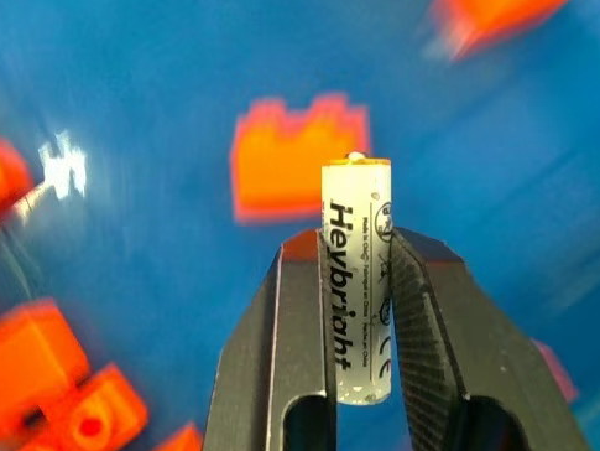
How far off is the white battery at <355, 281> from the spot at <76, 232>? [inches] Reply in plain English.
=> The distance of the spot at <76, 232> from the white battery at <355, 281> is about 3.6 inches.
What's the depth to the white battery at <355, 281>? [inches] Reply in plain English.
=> Relative to the camera, the white battery at <355, 281> sits at a depth of 3.8 inches.
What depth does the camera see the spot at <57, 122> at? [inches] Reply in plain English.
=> Seen from the camera, the spot at <57, 122> lies at a depth of 5.7 inches.
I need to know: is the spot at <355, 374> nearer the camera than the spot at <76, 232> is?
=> yes
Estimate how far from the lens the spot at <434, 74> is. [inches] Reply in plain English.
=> In camera coordinates, the spot at <434, 74> has a depth of 6.0 inches.
